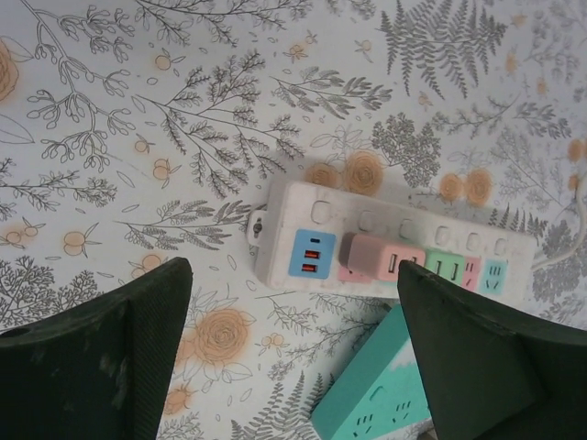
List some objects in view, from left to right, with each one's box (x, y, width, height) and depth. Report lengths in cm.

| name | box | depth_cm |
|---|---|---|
| teal toy box | [311, 306, 119, 134] | 29.2 |
| pink toy block | [338, 266, 33, 18] | 27.4 |
| pink toy block | [348, 234, 78, 48] | 23.1 |
| pink toy block | [461, 257, 21, 35] | 33.8 |

